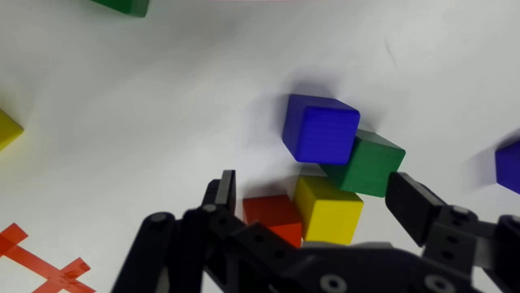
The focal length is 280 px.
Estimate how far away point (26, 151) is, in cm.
24.4
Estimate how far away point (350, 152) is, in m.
0.242
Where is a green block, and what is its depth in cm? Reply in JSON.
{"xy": [360, 177], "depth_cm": 25.1}
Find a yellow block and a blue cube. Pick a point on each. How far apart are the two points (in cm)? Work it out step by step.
Yellow block: pixel (329, 206), depth ≈ 25.8 cm
Blue cube: pixel (322, 119), depth ≈ 22.3 cm
Difference across the image ≈ 7.9 cm
Depth difference = 25.8 - 22.3 = 3.5 cm
Distance = sqrt(difference across the image^2 + depth difference^2) = sqrt(7.9^2 + 3.5^2) = 8.6 cm
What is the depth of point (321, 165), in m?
0.296
